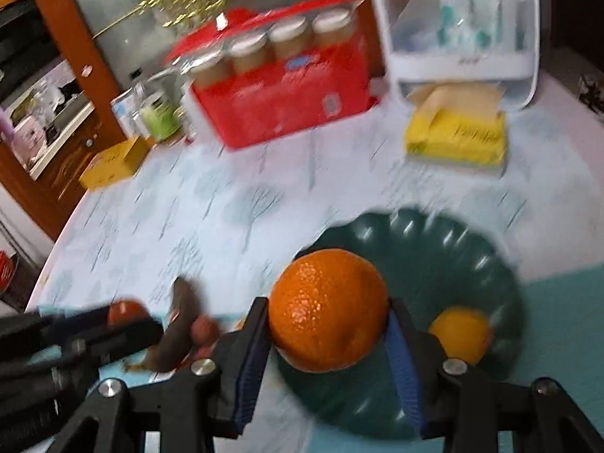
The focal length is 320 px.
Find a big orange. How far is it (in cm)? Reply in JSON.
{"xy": [327, 311], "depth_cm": 9.7}
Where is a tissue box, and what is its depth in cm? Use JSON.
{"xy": [116, 163], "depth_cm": 60.8}
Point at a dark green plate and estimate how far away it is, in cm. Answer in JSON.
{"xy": [433, 263], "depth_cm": 31.8}
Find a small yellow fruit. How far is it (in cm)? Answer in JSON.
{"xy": [462, 330], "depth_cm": 22.4}
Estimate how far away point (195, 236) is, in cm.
44.6
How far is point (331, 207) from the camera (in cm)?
41.6
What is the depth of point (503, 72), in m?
0.397
